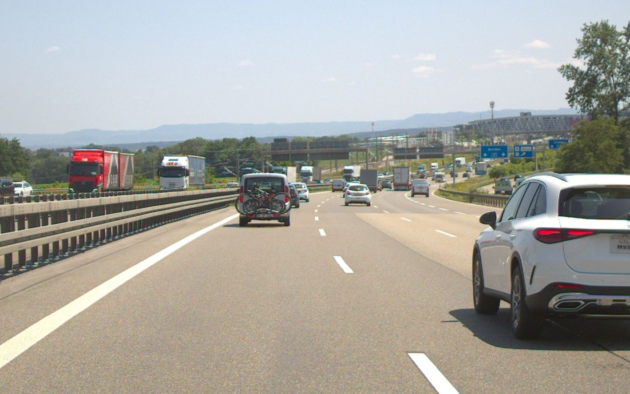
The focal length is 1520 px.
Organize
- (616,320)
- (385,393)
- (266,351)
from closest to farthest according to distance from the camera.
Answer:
(385,393) → (616,320) → (266,351)

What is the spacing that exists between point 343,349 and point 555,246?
217 cm

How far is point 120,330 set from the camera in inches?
617

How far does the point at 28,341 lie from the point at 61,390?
11.0 feet

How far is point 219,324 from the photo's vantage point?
53.3 ft

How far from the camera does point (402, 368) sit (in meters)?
12.6

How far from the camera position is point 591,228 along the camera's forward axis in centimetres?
1303

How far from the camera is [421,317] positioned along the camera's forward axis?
17459mm

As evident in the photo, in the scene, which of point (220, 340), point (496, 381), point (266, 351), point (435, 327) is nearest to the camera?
point (496, 381)

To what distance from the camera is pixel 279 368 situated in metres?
12.6

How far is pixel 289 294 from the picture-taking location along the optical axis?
2049 centimetres

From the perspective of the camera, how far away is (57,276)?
79.3ft

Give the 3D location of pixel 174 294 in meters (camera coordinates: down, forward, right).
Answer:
(1.30, 20.26, -1.88)

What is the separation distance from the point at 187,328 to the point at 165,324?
1.41 ft

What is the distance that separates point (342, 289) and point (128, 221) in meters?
16.9

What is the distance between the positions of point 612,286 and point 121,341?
4.78 meters

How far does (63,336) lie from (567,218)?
5130 millimetres

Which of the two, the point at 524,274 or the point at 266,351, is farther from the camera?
the point at 524,274

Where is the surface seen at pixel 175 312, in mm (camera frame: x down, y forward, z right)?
(1334, 17740, -1628)

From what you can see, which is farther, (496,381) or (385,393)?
(496,381)

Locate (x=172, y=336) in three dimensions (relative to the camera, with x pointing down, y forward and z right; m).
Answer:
(1.36, 14.95, -1.40)

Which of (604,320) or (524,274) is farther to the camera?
(524,274)

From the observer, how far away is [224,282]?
23.1 m
